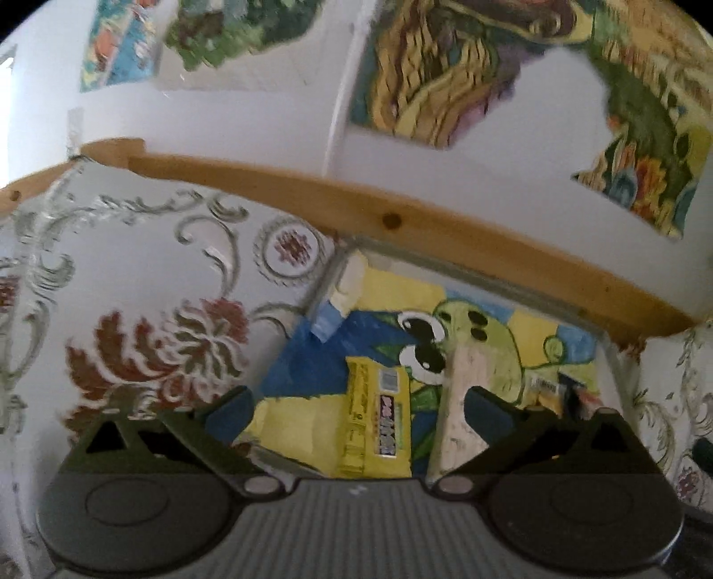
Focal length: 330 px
Input: Please give distance of the point at (202,100) from the point at (305,81). Measure in millimeters. Just the number.
Output: 155
Input: how far between the point at (170,91) and the point at (457,251)
Measure in millimeters. Just the number.
Output: 466
Input: How far is the point at (305,81) from where the picture was taken, in millimeters? Just the number.
Output: 332
Input: how far between the point at (225,189) and the point at (204,459)
Measure in millimeters. Just the number.
Output: 350
Input: In terms of distance to the camera, which is greater: the point at (225,189) or the point at (204,459)?
Output: point at (225,189)
Input: More than 190 mm between the camera and the point at (170,91)? Write 1 for yes and 0 for no.
Output: 1
Input: camera to the point at (202,100) distance pls
Measure in millimeters. Just the number.
Output: 355
